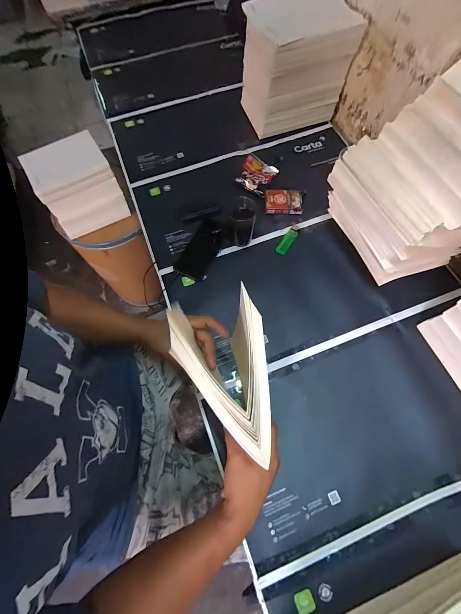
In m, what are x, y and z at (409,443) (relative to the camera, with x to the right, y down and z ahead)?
(0.310, 0.236, 0.459)

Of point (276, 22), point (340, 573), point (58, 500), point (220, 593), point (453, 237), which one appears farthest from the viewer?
point (220, 593)

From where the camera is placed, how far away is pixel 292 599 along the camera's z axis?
38.3cm

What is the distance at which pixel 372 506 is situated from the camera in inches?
16.71

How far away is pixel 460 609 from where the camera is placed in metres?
0.30

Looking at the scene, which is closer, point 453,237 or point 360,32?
point 453,237

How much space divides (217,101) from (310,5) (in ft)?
1.04

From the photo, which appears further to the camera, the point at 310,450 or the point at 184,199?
the point at 184,199

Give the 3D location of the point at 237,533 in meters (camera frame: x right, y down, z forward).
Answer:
(0.008, 0.287, 0.335)

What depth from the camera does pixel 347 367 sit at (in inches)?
20.20

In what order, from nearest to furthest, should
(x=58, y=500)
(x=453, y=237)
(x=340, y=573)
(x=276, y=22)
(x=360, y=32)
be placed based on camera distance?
(x=58, y=500) → (x=340, y=573) → (x=453, y=237) → (x=360, y=32) → (x=276, y=22)

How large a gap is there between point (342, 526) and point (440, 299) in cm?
46.5

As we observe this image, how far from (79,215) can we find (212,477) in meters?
0.88

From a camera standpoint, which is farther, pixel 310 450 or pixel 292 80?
pixel 292 80

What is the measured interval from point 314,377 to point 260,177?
0.50 m

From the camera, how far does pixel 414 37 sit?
0.50m

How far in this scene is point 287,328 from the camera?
0.55 m

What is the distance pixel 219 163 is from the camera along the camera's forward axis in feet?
2.37

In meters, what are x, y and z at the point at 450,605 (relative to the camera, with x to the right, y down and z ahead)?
(0.256, 0.348, 0.309)

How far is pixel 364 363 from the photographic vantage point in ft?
1.69

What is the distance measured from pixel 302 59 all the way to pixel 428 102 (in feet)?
1.14

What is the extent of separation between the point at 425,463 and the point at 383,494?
9.0 centimetres

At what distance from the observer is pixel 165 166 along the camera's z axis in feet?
2.41
